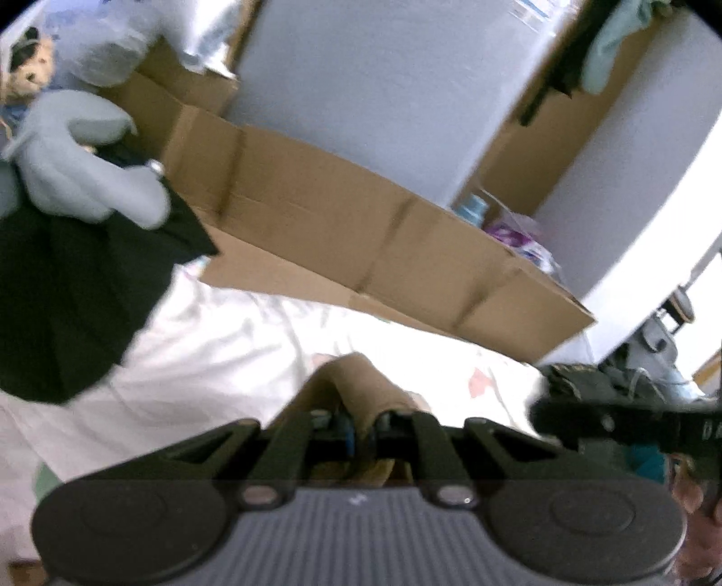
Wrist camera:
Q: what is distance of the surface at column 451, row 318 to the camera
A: 25.6 inches.
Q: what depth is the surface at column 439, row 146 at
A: 19.3 inches.
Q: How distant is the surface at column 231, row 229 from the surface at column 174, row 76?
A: 12.1 inches.
